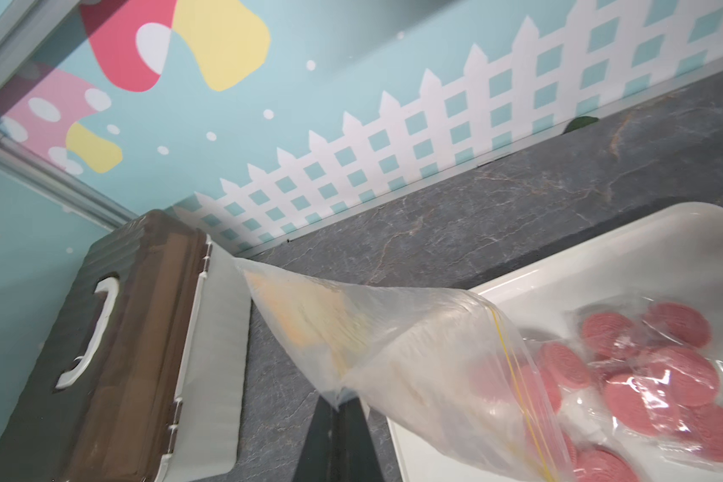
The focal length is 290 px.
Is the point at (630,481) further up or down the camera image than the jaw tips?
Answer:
Down.
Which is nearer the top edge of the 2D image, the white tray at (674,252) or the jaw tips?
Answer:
The white tray at (674,252).
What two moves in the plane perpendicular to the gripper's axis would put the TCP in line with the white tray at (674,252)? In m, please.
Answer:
Right: 0.36 m and down: 0.05 m.
